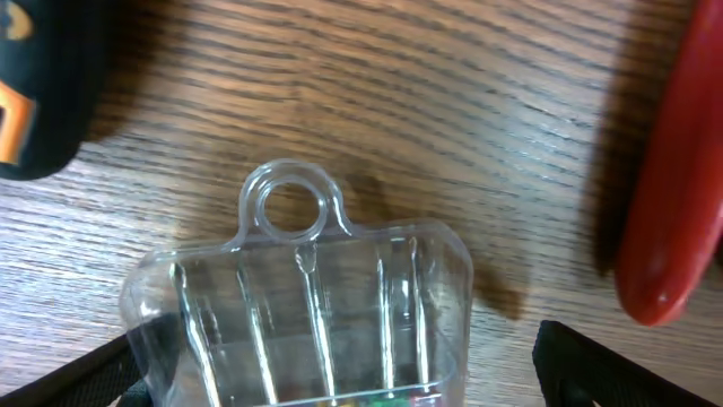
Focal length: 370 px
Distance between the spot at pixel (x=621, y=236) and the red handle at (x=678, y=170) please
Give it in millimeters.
23 millimeters.

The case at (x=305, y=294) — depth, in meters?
0.090 meters.

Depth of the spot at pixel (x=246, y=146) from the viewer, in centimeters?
8.1 centimeters.

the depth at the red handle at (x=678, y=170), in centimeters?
7.6 centimeters.

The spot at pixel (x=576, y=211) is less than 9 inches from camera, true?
Yep.

